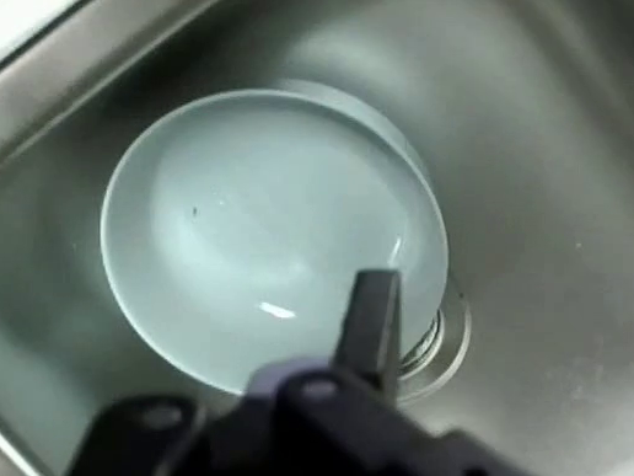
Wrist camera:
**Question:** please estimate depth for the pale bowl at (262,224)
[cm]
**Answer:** 54.0 cm

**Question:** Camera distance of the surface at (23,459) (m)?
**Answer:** 0.443 m

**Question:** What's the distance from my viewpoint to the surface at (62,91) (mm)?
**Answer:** 369 mm

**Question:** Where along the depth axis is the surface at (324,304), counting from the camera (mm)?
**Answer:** 548 mm

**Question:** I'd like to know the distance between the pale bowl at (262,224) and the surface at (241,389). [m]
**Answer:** 0.096 m

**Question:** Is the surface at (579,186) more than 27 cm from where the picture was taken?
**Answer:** yes

